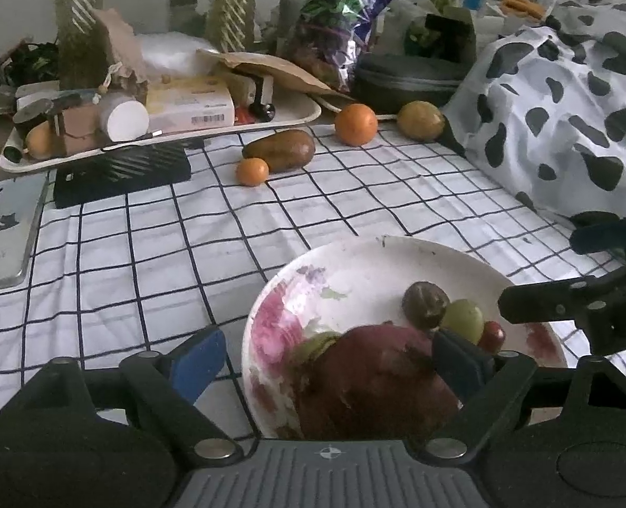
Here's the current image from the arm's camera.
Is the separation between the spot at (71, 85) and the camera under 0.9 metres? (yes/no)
Yes.
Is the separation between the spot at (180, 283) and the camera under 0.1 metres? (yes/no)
No.
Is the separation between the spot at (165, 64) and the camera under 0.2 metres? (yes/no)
No.
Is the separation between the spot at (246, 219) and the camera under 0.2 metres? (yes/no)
No.
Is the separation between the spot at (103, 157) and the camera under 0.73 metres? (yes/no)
Yes.
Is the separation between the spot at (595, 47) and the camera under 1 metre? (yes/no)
Yes.
